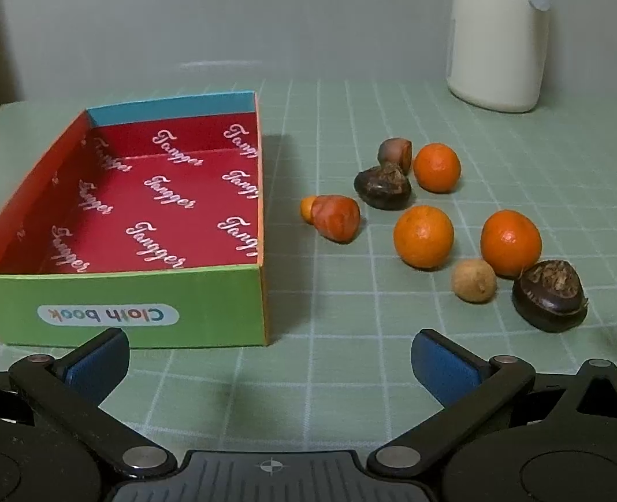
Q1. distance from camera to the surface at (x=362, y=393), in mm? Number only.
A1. 201

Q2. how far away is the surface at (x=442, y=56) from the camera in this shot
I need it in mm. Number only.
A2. 559

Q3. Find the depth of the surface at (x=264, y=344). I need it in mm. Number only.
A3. 223

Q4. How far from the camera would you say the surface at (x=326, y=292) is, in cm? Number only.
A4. 25.7

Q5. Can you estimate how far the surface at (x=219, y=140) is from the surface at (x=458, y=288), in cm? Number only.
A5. 25.6

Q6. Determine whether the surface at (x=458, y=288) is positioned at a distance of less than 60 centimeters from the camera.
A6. yes

